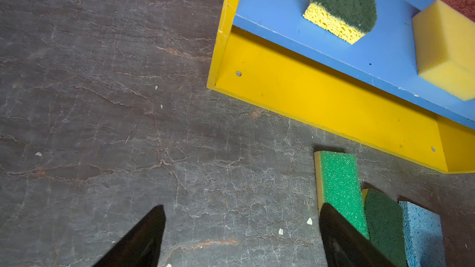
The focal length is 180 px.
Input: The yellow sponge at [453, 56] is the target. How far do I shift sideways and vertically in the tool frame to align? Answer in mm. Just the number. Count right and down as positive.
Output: (223, -50)
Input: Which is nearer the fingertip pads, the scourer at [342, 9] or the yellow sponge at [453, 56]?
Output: scourer
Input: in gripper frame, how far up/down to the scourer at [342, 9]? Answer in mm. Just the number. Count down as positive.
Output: -91
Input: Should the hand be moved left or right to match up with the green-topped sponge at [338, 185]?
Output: right
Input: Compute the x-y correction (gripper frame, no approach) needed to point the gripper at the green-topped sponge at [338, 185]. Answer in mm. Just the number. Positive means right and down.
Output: (148, 130)
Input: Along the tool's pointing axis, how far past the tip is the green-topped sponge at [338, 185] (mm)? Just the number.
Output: 136
